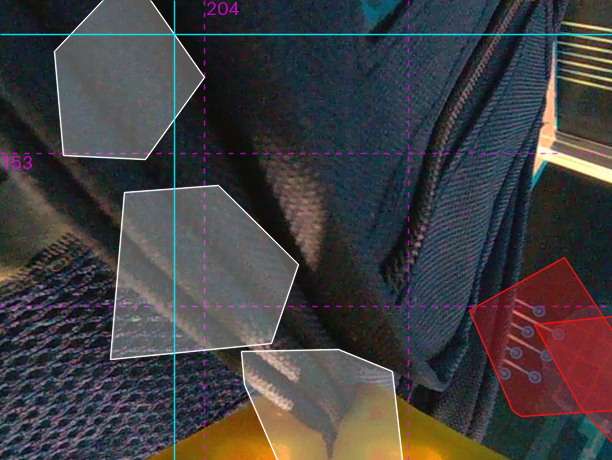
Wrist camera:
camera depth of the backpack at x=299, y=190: 7.5 cm
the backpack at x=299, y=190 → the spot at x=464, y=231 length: 9.0 cm
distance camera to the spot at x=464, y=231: 14.9 cm
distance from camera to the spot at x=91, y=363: 10.2 cm
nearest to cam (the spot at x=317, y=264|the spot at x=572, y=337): the spot at x=317, y=264
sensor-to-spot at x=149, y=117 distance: 6.1 cm
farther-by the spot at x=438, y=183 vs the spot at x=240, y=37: 6.5 cm
